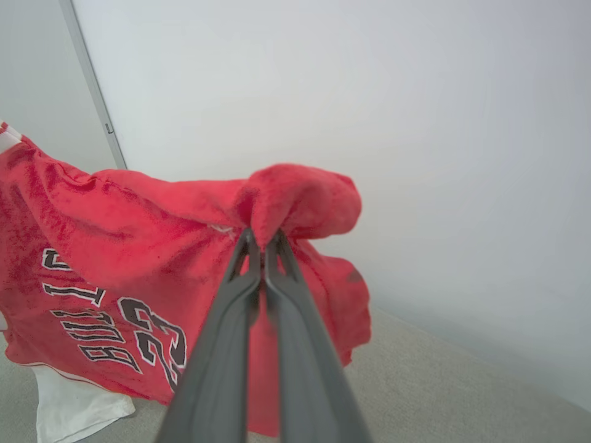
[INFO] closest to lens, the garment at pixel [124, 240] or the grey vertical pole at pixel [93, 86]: the garment
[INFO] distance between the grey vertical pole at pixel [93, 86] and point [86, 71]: 5 centimetres
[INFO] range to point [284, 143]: 64 centimetres
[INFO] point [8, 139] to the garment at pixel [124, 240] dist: 12 centimetres
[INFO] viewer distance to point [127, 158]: 98 centimetres
